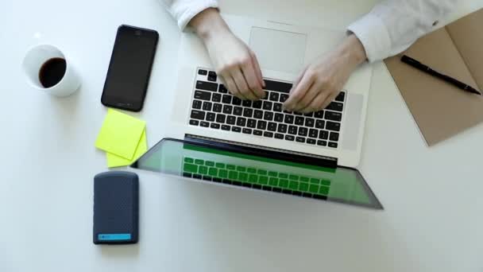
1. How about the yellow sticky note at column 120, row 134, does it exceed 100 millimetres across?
no
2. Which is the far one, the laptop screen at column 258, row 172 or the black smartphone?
the black smartphone
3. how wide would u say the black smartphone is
77 millimetres
